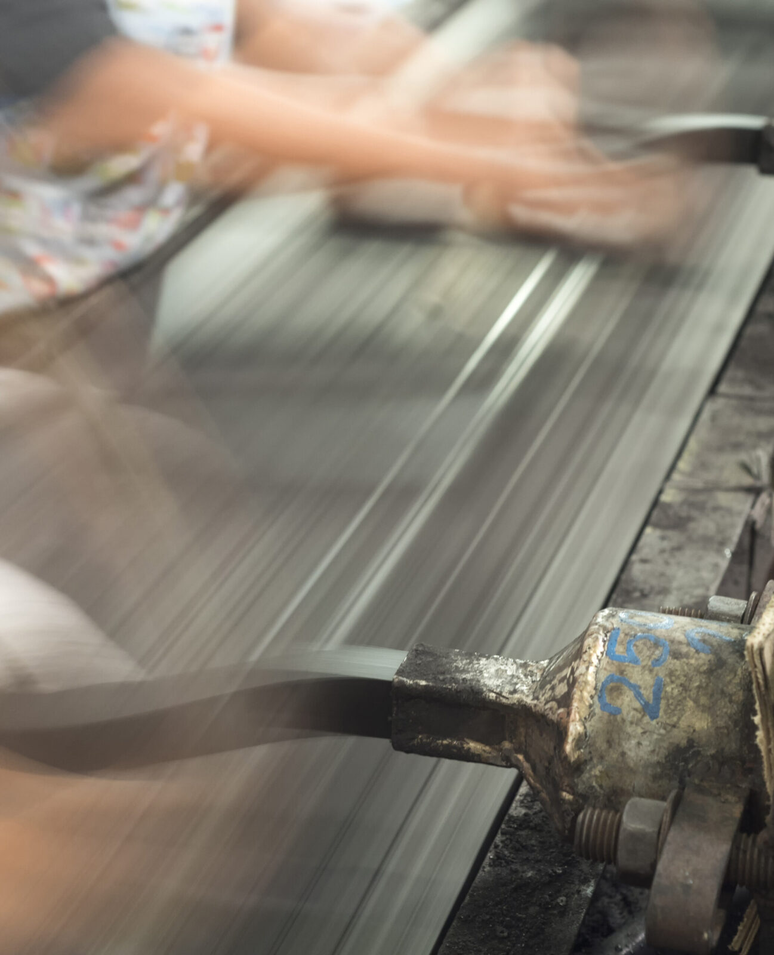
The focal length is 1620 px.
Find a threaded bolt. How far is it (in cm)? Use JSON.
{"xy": [597, 835], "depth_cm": 59.1}
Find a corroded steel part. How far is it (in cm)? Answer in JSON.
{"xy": [592, 711], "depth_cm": 59.7}
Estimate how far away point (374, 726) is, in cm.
67.0
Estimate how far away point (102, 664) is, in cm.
81.4
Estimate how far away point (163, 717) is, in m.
0.691
